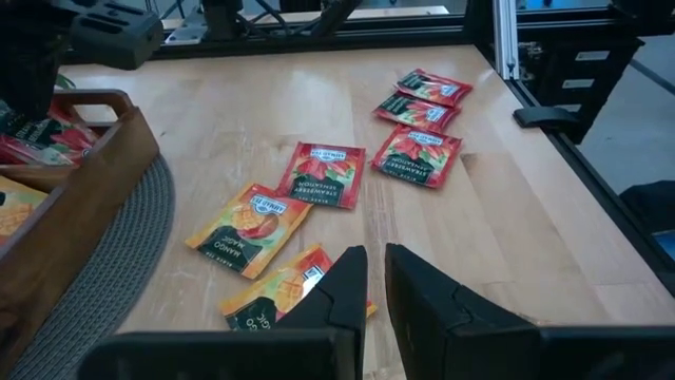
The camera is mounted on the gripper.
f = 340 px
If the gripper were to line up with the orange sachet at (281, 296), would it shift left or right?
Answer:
left
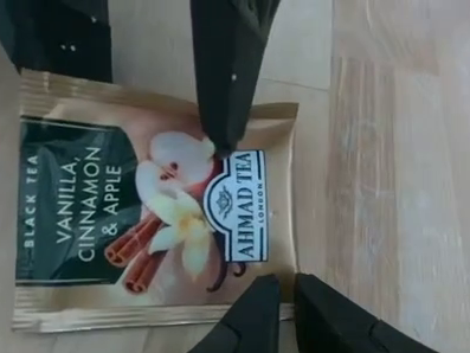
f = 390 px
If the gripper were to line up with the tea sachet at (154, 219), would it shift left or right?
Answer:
left
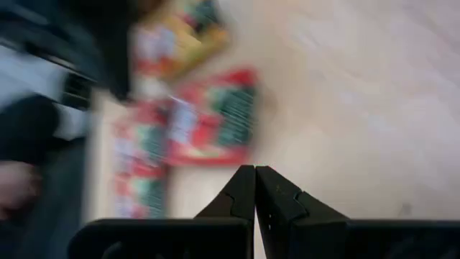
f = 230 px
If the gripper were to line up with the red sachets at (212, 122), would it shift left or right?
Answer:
left
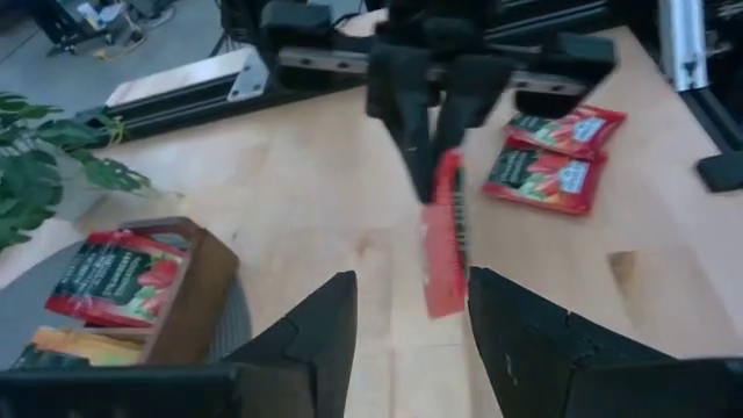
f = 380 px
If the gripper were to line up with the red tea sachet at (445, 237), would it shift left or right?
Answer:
right
